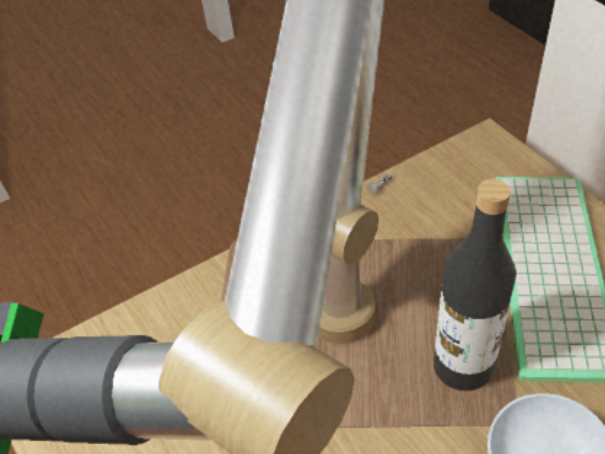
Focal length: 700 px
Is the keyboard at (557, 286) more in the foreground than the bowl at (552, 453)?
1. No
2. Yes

1.

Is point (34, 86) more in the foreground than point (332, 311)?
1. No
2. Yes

1.

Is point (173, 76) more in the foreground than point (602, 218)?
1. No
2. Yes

1.

